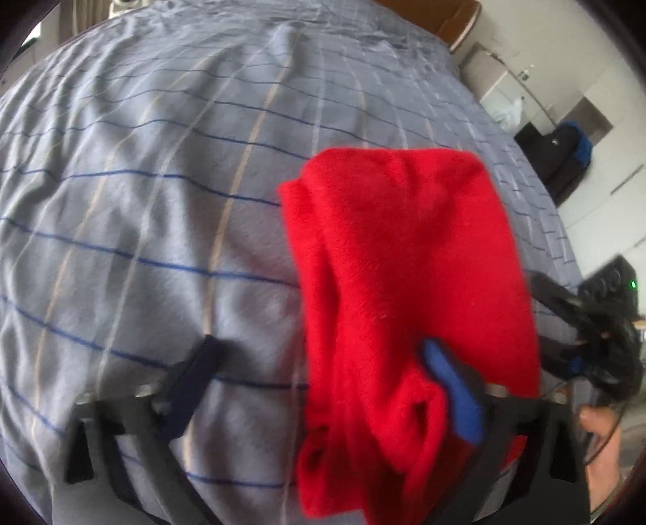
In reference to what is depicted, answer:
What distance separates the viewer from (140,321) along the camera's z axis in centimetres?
10.7

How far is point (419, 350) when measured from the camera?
11.1cm

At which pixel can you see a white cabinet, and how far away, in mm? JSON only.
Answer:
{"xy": [497, 89], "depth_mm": 868}

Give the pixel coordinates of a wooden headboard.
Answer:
[444,20]

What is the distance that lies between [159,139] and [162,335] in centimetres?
14.8

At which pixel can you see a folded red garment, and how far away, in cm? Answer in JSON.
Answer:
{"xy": [403, 274], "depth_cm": 13.3}

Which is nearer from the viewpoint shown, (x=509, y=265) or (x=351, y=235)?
(x=351, y=235)

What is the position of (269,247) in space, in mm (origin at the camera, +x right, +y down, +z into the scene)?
(-32, -12, 149)

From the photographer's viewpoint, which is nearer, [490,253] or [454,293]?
[454,293]

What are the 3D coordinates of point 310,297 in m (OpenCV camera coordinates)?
(-0.005, 0.015, 0.122)

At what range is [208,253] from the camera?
5.24 inches

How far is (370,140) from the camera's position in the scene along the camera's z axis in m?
0.23

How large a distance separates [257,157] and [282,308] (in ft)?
0.39

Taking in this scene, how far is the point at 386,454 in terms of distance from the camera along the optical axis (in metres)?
0.09

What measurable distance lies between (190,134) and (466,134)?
450 millimetres

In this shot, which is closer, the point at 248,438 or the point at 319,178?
the point at 248,438

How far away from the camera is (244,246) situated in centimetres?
14.4

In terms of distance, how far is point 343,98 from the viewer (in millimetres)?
258

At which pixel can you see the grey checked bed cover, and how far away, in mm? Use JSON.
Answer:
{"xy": [161, 201], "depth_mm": 132}

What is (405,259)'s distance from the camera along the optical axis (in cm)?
13.9

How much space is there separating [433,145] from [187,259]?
0.32 metres
